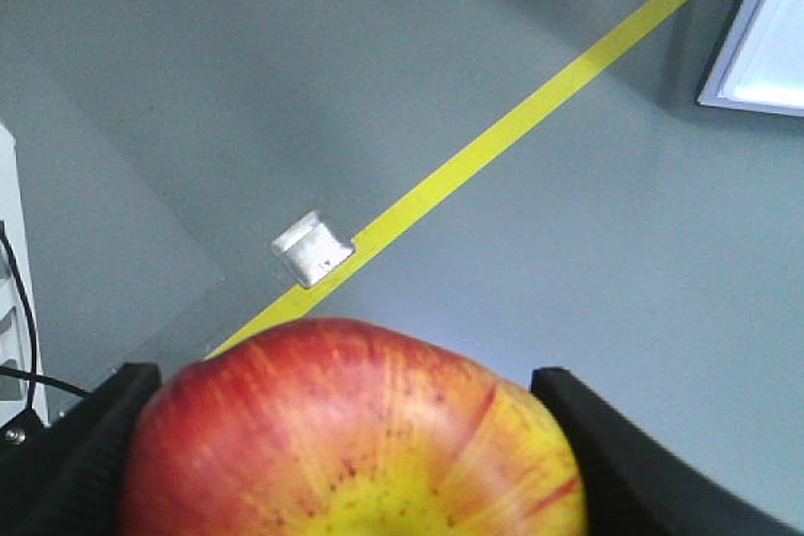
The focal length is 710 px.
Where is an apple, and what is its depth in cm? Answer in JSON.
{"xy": [337, 464], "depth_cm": 9.2}
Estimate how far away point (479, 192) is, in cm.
126.0
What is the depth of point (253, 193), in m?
1.34
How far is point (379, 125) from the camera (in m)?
1.37
